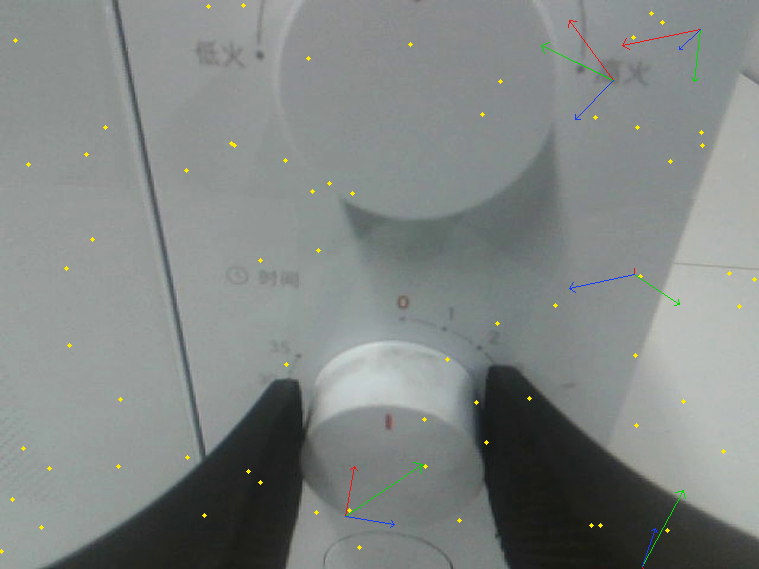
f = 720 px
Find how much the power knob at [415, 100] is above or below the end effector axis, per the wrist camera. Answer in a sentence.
In the gripper's frame, the power knob at [415, 100]'s up/down displacement from the approach line is 61 mm up.
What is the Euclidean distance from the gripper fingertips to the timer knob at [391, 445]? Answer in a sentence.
From the fingertips, the distance to the timer knob at [391, 445] comes to 4 mm.
